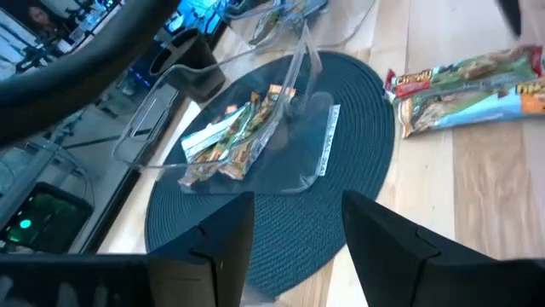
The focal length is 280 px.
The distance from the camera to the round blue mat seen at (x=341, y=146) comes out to 0.30 m.
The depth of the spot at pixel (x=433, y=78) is 0.26 m.
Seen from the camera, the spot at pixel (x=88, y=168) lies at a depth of 3.04 m.
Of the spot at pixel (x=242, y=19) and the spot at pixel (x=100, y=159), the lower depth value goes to the spot at pixel (x=242, y=19).
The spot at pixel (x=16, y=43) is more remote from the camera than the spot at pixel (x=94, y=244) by 2.05 m.
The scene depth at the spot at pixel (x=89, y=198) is 2.66 m.
